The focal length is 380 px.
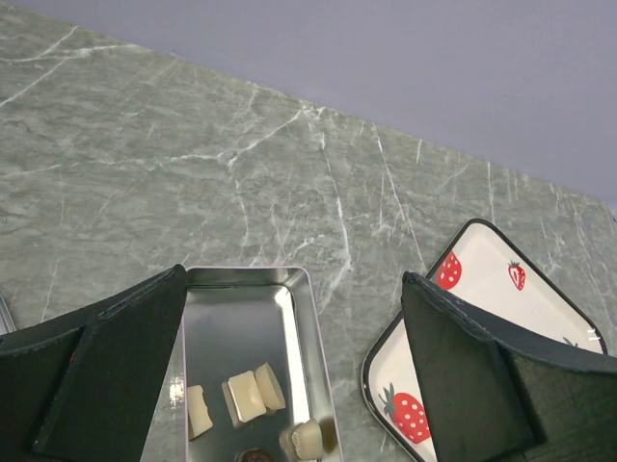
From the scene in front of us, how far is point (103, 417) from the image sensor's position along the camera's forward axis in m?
0.091

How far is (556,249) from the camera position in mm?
627

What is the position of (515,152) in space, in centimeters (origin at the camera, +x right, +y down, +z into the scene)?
(36.9, -14.4, 66.3)

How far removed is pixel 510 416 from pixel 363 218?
1.379 feet

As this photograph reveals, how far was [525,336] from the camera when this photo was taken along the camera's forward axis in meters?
0.084

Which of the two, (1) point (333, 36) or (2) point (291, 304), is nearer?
(2) point (291, 304)

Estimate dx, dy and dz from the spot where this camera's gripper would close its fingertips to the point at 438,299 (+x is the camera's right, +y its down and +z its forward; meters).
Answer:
(0.044, 0.002, -0.039)

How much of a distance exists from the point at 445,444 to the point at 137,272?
12.13 inches

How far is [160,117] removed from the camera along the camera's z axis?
0.437m

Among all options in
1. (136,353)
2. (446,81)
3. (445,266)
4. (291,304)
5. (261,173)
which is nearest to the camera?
(136,353)

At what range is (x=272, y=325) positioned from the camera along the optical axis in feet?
1.193

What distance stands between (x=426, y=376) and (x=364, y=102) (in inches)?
20.25

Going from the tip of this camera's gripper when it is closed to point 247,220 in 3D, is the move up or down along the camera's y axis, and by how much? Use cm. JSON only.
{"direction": "up", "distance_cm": 3.1}

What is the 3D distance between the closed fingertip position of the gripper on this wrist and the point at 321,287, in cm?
26.5

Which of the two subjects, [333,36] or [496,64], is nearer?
[333,36]

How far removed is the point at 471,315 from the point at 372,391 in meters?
0.304

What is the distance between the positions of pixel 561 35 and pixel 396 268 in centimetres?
36.4

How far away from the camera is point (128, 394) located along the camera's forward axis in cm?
10.3

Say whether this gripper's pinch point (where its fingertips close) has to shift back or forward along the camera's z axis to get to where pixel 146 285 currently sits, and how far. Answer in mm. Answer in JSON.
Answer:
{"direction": "back", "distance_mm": 27}

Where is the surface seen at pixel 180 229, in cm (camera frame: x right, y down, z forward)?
(-12.7, -0.4, 37.9)

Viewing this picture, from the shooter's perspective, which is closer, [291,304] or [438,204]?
[291,304]

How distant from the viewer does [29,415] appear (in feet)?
0.220

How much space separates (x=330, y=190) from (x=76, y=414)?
425 millimetres

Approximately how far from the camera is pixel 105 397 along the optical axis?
9.1 centimetres

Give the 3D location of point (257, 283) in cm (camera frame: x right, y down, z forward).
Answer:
(-4.8, 4.9, 37.2)

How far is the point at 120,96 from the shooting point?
1.409 feet

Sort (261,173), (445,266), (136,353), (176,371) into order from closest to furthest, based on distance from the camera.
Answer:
(136,353), (176,371), (261,173), (445,266)
